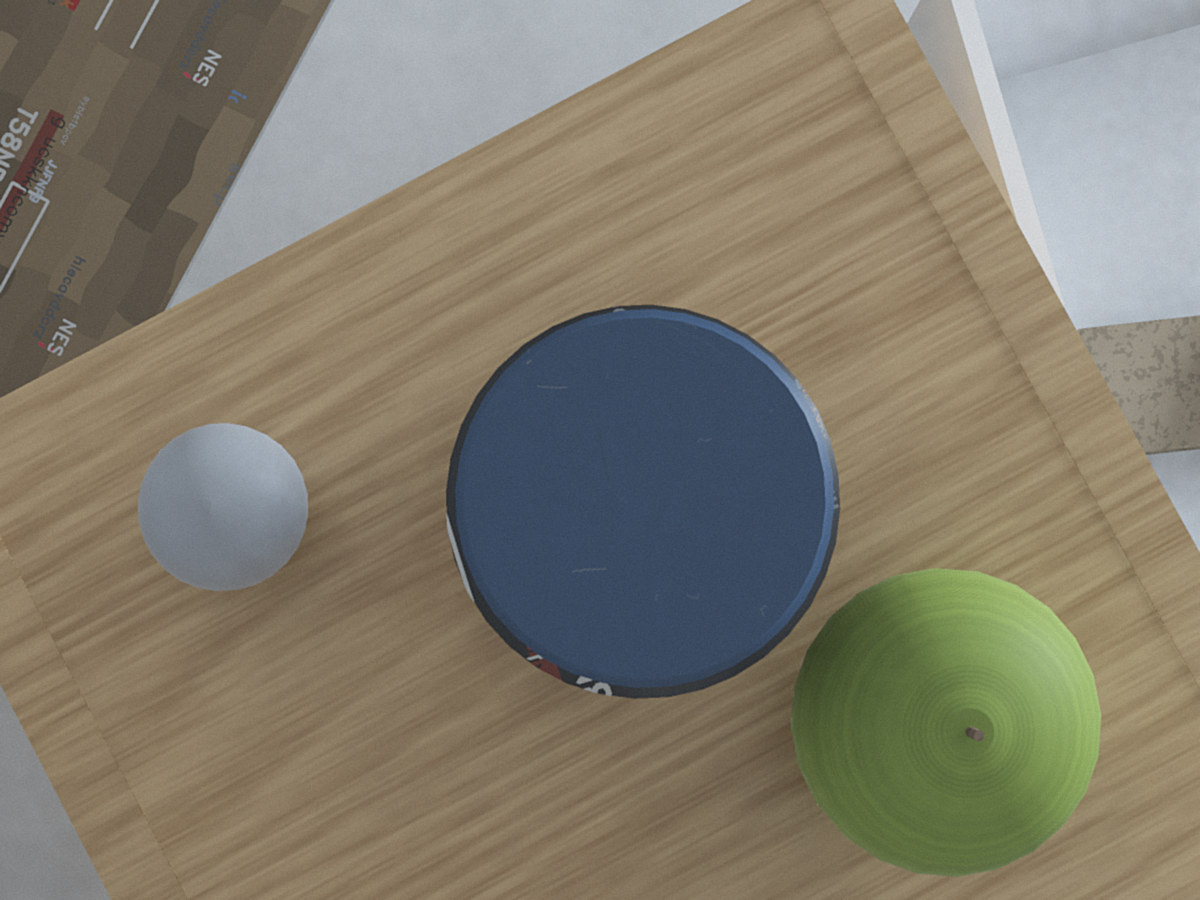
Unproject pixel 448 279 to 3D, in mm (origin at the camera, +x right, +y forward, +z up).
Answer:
(-41, 533, 46)

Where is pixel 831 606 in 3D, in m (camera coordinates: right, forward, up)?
(0.061, 0.528, -0.042)

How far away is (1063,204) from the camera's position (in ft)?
3.093

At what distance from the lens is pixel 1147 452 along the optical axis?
35.10 inches

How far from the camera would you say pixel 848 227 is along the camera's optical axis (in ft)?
1.752

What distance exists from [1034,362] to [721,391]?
0.484 ft

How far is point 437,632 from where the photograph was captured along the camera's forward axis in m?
0.528

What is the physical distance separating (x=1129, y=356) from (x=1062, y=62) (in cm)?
15.5

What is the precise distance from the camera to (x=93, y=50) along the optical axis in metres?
1.755

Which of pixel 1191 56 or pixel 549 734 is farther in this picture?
pixel 1191 56

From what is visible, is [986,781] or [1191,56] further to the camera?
[1191,56]

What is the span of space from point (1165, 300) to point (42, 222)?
1.113 metres

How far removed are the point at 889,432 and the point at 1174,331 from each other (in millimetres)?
403

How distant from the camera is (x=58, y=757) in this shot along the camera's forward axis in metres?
0.525

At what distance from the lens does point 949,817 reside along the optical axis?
46.0 centimetres

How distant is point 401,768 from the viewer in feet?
1.724

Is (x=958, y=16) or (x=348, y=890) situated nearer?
(x=348, y=890)

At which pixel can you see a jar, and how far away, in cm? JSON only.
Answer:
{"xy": [642, 501], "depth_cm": 41.4}
